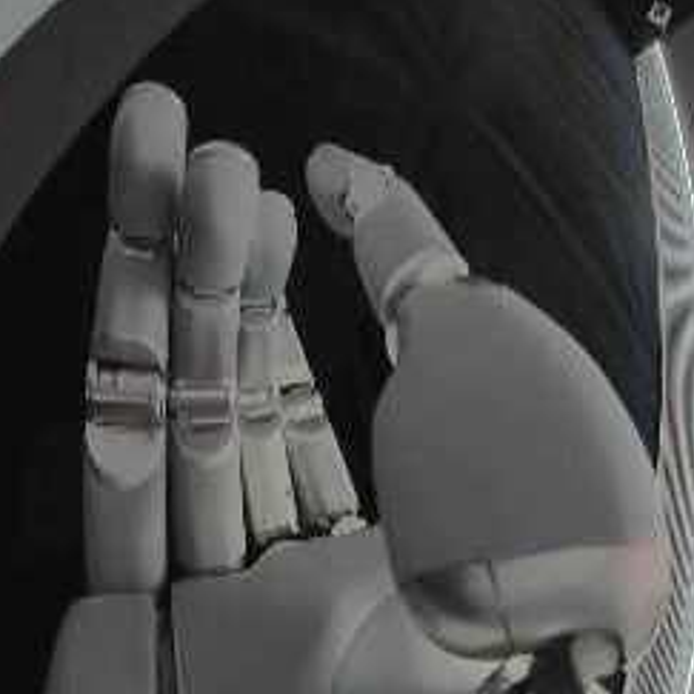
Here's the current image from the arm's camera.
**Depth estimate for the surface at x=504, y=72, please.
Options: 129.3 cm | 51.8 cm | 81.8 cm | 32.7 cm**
81.8 cm

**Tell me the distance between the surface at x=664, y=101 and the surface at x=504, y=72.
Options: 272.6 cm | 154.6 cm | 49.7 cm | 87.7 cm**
87.7 cm

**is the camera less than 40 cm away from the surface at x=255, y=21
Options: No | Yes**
No

